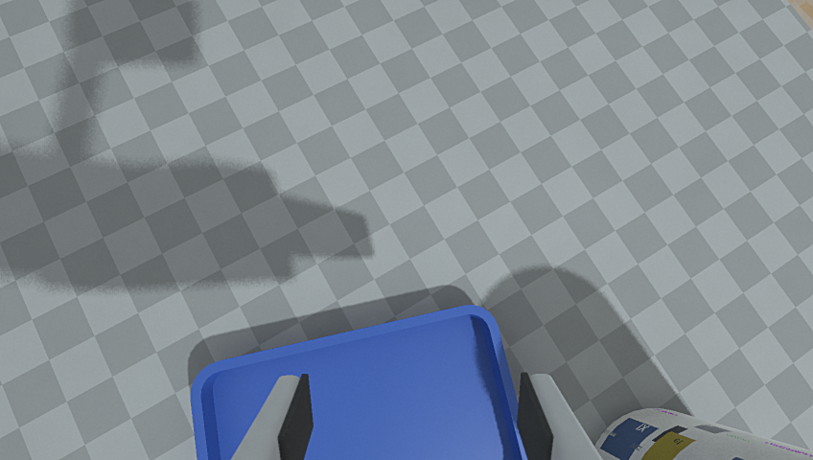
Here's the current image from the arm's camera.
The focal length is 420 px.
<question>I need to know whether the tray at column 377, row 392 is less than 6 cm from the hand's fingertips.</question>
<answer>No.</answer>
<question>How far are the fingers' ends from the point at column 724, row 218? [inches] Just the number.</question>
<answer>8.5</answer>
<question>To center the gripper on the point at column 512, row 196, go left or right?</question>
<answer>right</answer>
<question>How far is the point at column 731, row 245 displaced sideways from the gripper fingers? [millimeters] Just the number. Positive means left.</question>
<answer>-173</answer>
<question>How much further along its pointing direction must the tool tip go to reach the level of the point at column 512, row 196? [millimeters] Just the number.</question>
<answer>128</answer>
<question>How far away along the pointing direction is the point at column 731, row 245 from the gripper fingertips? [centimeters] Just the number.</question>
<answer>12.4</answer>
